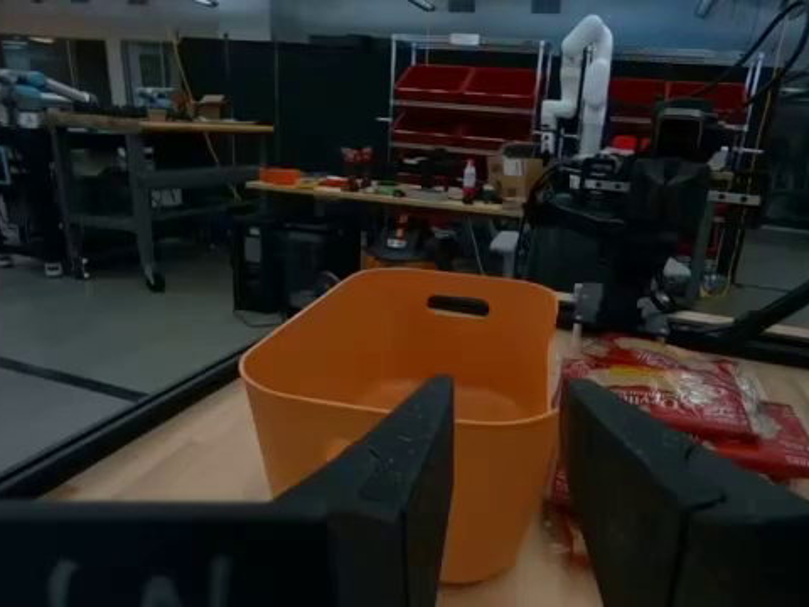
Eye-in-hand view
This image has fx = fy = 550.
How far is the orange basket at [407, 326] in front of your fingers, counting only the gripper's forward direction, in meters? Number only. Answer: 0.392
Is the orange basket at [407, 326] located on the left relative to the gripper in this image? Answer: Yes.
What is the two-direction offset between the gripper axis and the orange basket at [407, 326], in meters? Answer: left: 0.069, then down: 0.139
